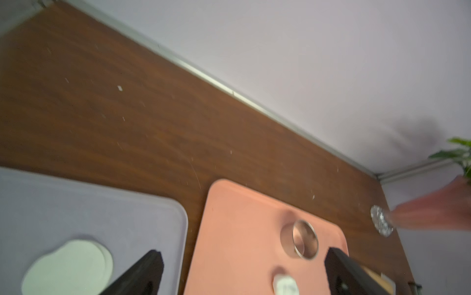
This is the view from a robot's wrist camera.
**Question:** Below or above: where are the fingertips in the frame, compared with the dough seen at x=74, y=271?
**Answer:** Above.

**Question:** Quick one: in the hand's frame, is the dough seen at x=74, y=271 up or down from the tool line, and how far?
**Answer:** Down by 11.0 cm.

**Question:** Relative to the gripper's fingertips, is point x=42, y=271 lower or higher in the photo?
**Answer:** Lower.

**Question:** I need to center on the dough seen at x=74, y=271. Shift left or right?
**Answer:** Left.

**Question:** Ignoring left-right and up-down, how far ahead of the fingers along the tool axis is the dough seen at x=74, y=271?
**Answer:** 5.1 cm.

